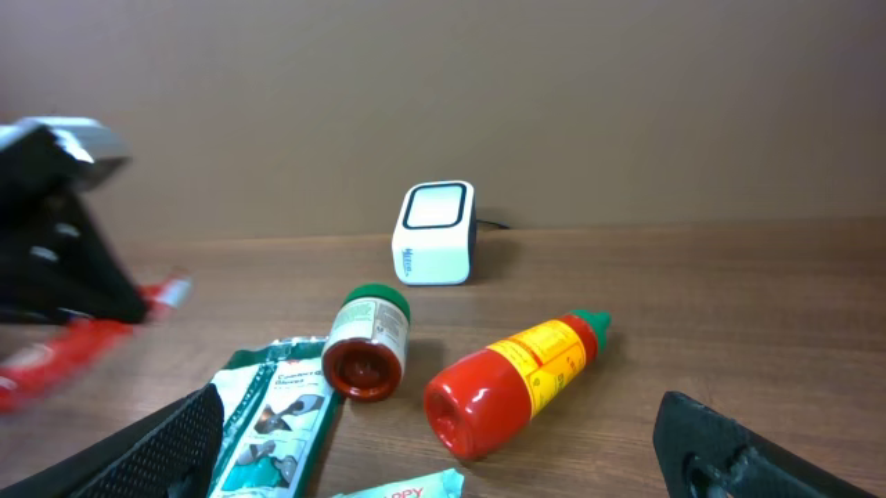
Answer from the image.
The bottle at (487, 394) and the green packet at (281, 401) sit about 17.8 cm from each other.
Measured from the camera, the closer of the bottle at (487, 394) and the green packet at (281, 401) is the bottle.
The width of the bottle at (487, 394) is 5.0 cm.
